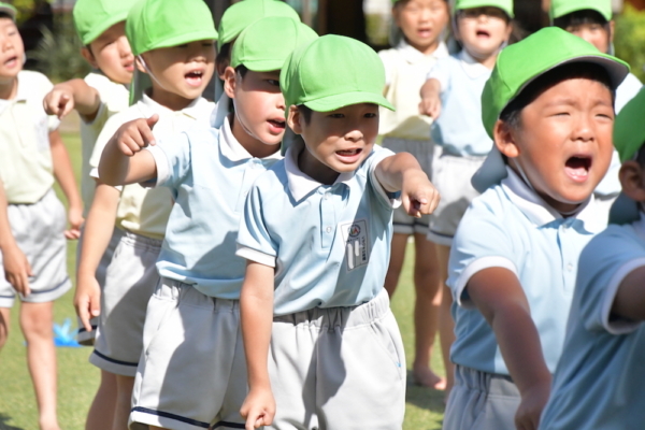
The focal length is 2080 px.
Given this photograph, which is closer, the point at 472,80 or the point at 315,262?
the point at 315,262

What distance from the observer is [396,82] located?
36.6 feet

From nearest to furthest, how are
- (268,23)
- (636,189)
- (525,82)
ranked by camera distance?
1. (636,189)
2. (525,82)
3. (268,23)

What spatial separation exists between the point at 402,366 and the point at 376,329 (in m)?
0.20

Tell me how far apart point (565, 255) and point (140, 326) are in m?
2.65

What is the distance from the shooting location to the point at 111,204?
7.58 m

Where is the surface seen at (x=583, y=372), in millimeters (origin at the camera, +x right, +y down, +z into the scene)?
(571, 345, 4562)

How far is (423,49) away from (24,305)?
9.28ft

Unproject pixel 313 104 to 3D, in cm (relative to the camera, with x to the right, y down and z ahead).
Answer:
(-3, -31, 580)

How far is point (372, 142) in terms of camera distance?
6020mm

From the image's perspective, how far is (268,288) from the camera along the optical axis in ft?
19.7

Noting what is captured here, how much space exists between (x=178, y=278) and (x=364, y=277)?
0.86 metres

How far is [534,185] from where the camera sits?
19.0 feet

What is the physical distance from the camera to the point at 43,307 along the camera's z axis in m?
9.84

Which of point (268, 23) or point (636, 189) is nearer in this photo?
point (636, 189)

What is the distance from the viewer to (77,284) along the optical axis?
7586mm

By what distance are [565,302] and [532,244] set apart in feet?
0.60

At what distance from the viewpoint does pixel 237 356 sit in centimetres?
682

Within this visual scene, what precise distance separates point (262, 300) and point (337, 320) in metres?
0.38

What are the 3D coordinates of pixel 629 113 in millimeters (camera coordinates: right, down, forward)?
(678, -225, 4602)

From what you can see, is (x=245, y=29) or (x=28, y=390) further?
(x=28, y=390)

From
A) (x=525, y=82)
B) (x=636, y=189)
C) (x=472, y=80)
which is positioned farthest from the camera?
(x=472, y=80)

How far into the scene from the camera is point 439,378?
433 inches
